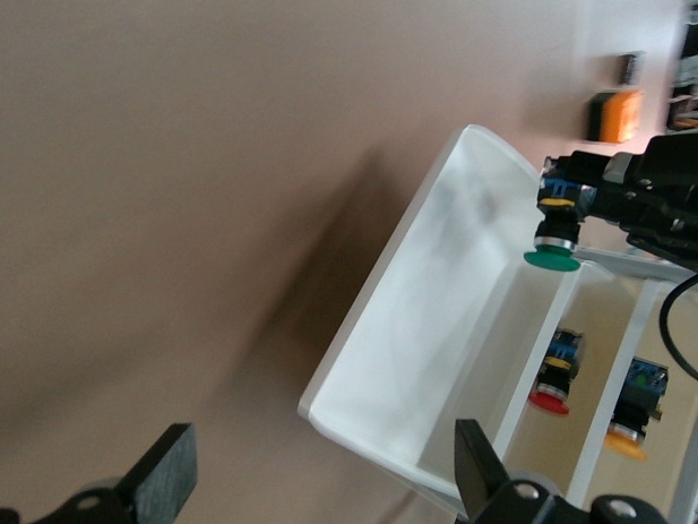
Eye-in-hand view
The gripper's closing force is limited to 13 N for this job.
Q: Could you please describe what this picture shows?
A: The picture shows a white divided container holding two dark components with red and orange ends, while a black mechanism above it carries a similar component with a green end and dark gripper fingers appear at the lower edge.
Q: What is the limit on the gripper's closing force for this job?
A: 13 N
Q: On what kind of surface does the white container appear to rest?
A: It appears to rest on a plain, smooth, brownish-beige surface.
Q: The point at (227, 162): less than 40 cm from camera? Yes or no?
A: yes
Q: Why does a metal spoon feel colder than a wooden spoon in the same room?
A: Metal conducts heat away from the hand more quickly than wood does.
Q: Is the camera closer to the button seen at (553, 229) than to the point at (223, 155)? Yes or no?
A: no
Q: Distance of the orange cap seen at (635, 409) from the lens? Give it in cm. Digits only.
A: 36.7
